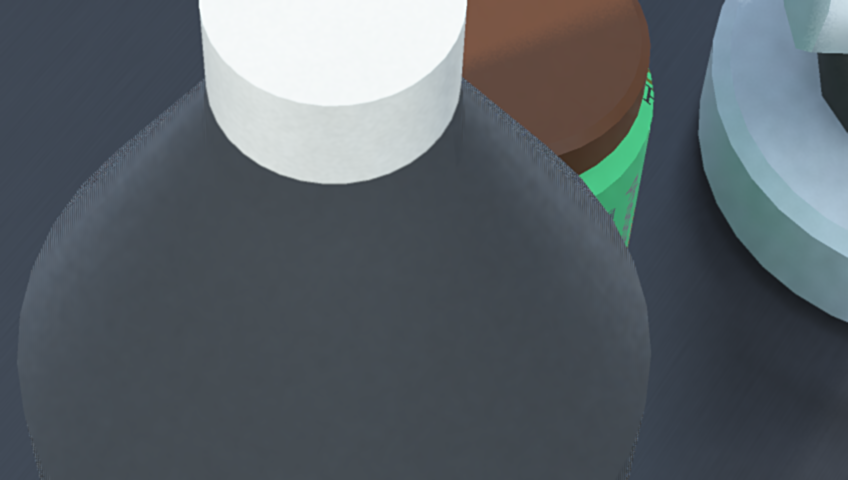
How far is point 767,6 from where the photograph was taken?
2.048 feet

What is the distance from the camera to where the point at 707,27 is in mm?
664

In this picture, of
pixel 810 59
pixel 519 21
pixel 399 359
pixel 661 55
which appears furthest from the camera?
pixel 661 55

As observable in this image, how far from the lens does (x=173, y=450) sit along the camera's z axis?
1.037 feet

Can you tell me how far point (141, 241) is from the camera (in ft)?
1.02

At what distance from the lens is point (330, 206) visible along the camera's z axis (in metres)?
0.29

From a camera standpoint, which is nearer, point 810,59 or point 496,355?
point 496,355

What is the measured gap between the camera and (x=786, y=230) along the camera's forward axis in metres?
0.60

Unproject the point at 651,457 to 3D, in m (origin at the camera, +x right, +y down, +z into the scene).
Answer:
(0.055, 0.052, 0.597)

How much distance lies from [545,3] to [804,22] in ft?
0.22

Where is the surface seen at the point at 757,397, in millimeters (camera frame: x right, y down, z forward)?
(81, 38, 606)

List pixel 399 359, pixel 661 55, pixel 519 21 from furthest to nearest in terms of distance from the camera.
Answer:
pixel 661 55 → pixel 519 21 → pixel 399 359

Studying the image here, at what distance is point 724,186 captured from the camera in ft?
2.04

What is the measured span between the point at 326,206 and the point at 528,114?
0.21 meters

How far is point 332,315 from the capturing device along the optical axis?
11.78 inches

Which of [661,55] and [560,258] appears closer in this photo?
[560,258]

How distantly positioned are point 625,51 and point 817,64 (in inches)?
4.75

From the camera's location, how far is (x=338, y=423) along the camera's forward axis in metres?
0.31

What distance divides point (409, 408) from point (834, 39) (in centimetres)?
24.8

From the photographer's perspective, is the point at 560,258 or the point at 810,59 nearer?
the point at 560,258

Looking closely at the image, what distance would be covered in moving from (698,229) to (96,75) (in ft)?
0.53

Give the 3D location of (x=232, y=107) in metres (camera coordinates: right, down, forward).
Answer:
(-0.022, -0.015, 0.281)
